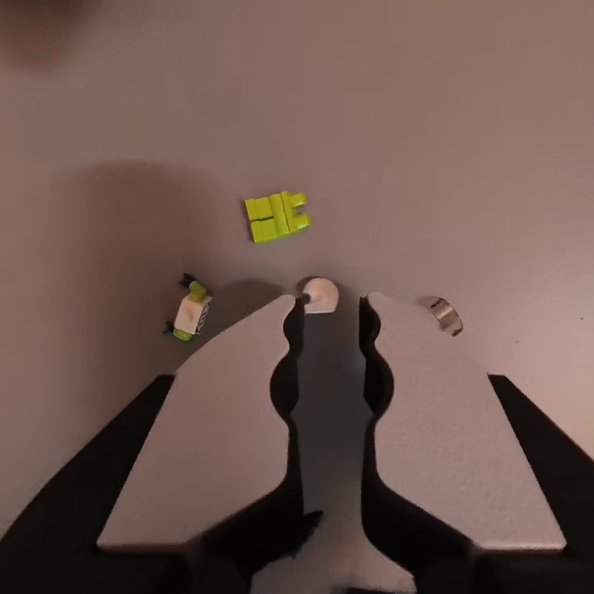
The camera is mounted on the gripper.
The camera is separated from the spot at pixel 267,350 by 4.0in.
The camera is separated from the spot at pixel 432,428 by 3.1in.
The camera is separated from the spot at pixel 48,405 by 7.6in.
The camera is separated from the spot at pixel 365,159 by 6.5in.
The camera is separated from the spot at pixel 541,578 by 2.1in.
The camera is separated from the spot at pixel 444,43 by 6.2in.
